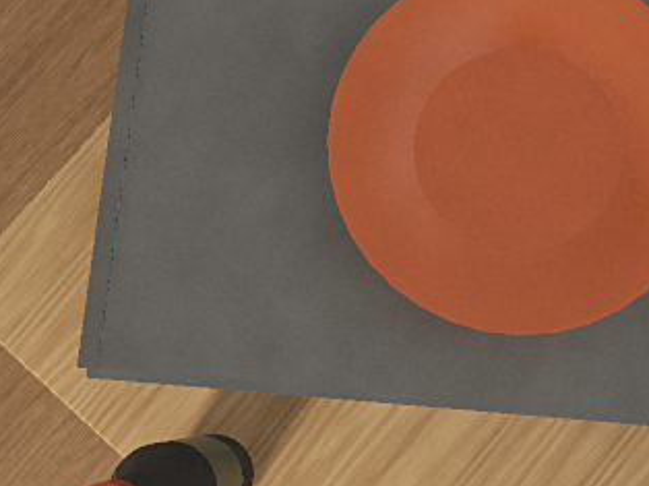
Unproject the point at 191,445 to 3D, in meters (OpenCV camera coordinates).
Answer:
(-0.082, 0.126, 0.631)

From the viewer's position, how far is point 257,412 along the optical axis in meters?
0.743

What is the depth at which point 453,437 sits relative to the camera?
722mm

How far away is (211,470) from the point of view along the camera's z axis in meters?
0.623

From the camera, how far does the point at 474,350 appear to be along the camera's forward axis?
364 mm

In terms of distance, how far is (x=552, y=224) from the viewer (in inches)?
14.30

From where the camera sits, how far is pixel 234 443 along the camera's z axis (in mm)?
727

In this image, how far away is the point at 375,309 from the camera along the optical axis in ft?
1.217

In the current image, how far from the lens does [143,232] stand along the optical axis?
1.269 feet

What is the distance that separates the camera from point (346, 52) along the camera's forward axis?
0.388 metres
